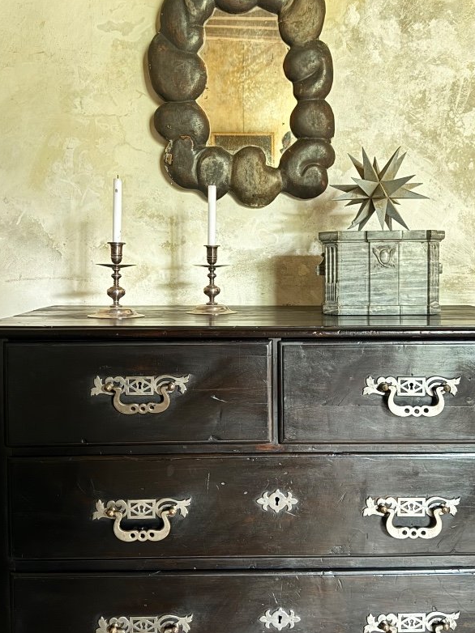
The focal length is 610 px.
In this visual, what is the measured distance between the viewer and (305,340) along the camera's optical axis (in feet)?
5.23

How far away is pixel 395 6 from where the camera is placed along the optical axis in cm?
231

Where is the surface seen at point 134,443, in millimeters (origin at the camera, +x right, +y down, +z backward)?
(-269, 335, -1630)

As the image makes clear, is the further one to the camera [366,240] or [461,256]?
[461,256]

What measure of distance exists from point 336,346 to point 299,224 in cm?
89

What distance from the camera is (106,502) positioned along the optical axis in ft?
5.36

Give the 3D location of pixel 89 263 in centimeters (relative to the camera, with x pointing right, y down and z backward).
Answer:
(-58, -21, -239)

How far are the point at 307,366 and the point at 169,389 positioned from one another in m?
0.37

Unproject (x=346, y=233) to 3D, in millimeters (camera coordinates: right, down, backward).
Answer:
(335, -255, -1848)

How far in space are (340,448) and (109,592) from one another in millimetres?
721

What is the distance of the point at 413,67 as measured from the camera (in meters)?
2.33

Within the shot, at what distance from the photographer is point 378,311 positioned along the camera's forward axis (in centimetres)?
185

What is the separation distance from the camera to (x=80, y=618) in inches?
65.1

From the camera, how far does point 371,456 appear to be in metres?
1.62

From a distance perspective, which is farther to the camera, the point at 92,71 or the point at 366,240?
the point at 92,71

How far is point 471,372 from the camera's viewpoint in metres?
1.60

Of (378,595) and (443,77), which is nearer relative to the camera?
(378,595)

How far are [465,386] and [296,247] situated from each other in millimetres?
979

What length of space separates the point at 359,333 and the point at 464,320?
0.35m

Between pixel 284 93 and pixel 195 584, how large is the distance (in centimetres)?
172

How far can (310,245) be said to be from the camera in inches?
93.8
